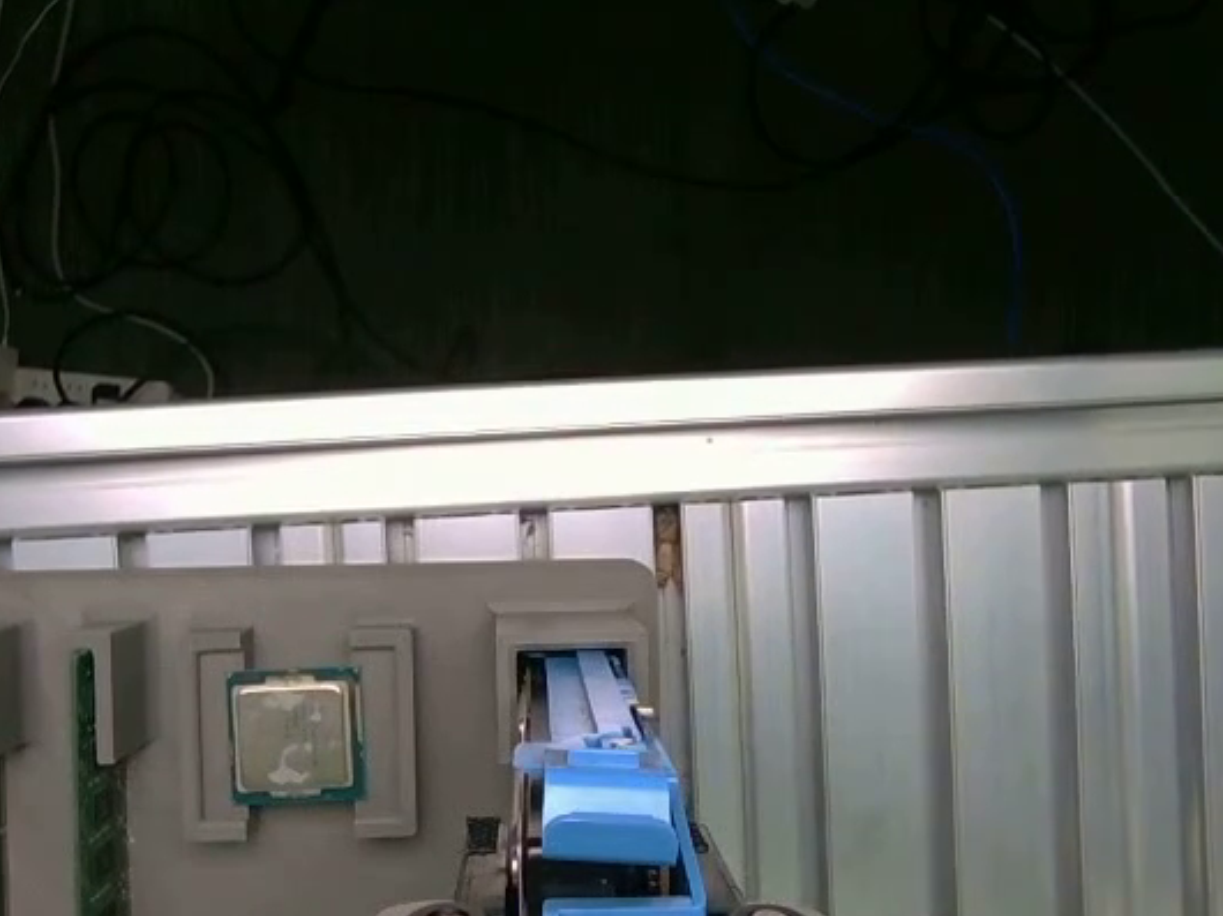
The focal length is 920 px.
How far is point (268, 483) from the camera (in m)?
0.272
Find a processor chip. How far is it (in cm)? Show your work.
Position in the image: (294, 721)
Edge pixels: (293, 672), (299, 801)
Apparent size = √((299 − 293)² + (801 − 672)²) = 129 px
Actual size ≈ 3.6 cm
Depth = focal length × actual size / apparent size = 920 × 3.6 / 129 = 25.7 cm
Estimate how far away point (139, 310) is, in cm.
109.5
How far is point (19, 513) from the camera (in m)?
0.269
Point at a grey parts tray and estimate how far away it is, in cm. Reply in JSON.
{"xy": [432, 635], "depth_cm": 26.5}
